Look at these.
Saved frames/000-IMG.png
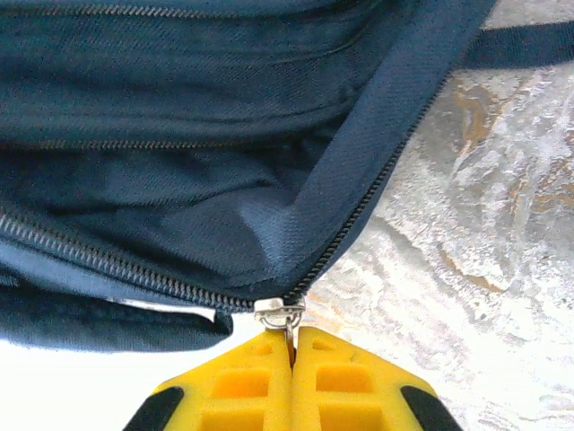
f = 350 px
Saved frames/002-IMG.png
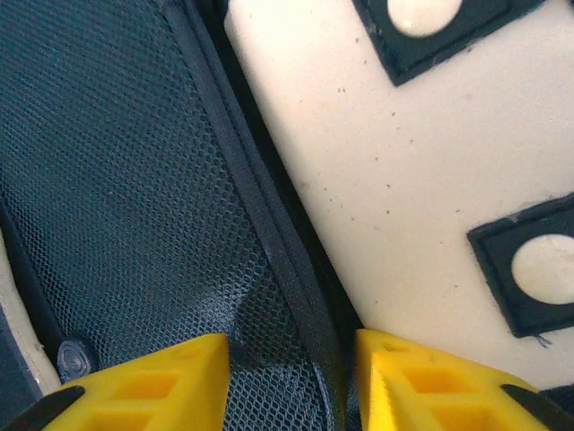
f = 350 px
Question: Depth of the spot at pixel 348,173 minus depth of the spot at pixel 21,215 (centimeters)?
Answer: -5.6

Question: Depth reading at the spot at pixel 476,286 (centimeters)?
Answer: 6.7

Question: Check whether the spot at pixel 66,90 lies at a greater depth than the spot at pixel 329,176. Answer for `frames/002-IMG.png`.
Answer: yes

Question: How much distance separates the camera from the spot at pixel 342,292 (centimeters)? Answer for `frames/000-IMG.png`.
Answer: 18.9

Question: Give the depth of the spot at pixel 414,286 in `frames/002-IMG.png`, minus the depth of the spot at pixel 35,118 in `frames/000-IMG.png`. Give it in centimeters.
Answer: -5.8

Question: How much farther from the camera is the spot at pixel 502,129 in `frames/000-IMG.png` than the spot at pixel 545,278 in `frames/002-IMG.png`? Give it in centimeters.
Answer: 12.0

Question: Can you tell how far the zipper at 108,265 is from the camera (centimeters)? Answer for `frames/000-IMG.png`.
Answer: 9.8

